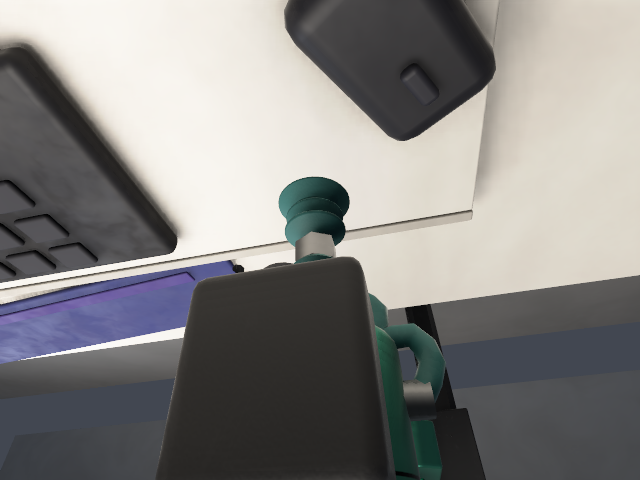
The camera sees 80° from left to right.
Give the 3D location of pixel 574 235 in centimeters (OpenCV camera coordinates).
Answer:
(27.4, -0.5, 41.5)

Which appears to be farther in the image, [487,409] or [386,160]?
[487,409]

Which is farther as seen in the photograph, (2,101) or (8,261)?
(8,261)

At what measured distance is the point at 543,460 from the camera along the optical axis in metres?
2.695

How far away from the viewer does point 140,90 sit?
9.51 inches

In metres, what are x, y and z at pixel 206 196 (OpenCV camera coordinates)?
(-0.093, -0.035, 0.314)

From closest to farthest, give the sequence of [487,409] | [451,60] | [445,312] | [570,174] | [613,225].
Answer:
[451,60]
[570,174]
[613,225]
[445,312]
[487,409]

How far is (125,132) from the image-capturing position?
0.264 metres

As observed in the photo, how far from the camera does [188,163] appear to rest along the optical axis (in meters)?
0.287

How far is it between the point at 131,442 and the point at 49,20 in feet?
13.176

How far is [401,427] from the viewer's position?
7.8cm

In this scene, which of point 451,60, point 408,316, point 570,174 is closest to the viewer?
point 451,60

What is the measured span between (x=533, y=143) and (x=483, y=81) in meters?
0.135

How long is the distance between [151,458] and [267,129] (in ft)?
12.610

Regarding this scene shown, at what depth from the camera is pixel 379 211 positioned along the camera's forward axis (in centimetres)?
33.5

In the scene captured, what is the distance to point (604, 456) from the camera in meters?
2.637

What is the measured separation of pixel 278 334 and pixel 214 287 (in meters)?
0.016

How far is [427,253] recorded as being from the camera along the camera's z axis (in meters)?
0.430

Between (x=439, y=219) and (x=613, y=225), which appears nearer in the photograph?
(x=439, y=219)

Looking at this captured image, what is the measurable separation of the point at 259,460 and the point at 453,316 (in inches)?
88.82

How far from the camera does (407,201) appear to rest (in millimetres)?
327

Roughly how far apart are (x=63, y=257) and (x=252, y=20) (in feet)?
0.820

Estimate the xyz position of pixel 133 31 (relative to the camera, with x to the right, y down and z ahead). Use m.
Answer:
(-0.104, -0.116, 0.215)
